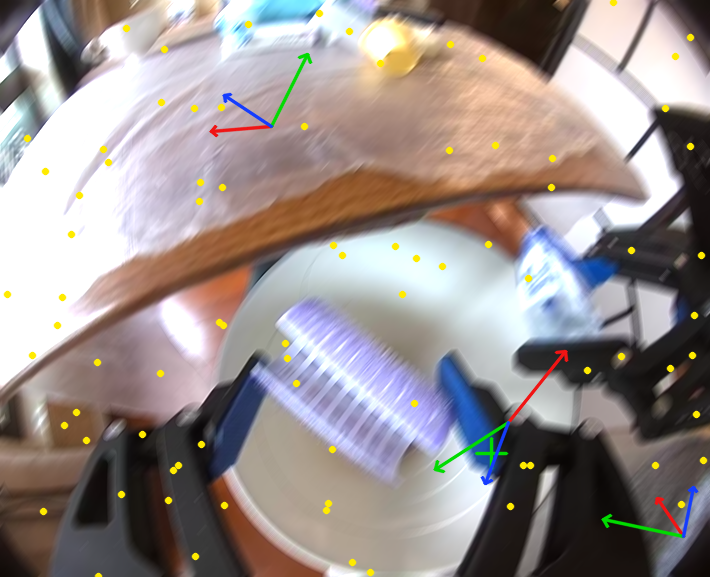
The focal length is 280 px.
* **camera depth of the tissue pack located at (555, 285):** 8.8 centimeters
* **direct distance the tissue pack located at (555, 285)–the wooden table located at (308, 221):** 9.3 centimeters
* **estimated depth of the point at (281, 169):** 8.8 centimeters
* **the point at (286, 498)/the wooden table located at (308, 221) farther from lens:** the point at (286, 498)
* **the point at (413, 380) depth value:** 8.9 centimeters
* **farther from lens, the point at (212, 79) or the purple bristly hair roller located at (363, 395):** the point at (212, 79)
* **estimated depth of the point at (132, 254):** 7.0 centimeters
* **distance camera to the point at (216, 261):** 7.4 centimeters
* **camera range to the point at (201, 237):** 7.5 centimeters
